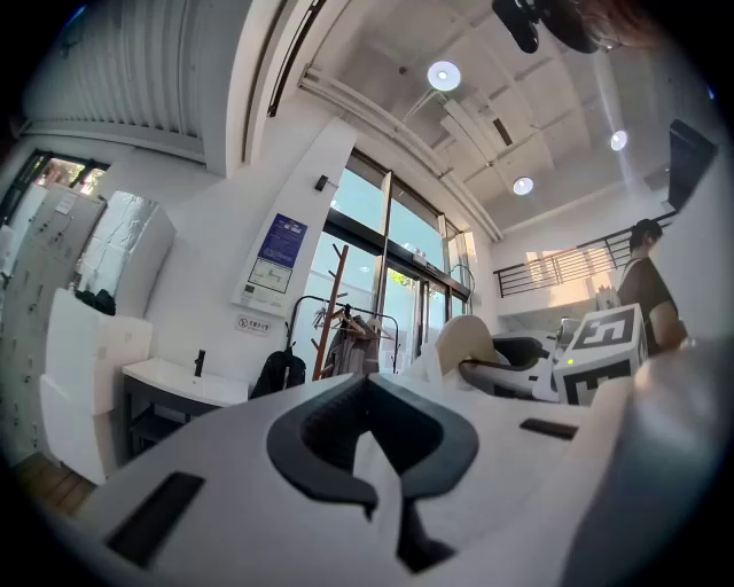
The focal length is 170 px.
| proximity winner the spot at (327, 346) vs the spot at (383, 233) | spot at (327, 346) |
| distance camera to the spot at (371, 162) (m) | 3.0 |
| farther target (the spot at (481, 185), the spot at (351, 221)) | spot at (481, 185) |
